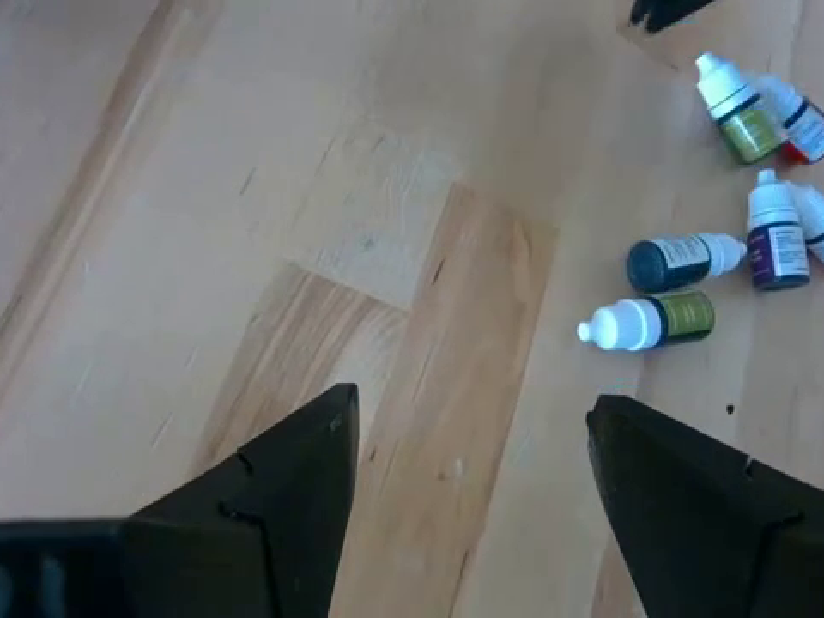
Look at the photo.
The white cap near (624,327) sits 0.183 m from the camera.
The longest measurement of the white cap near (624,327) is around 0.026 m.
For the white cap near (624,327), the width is 0.015 m.
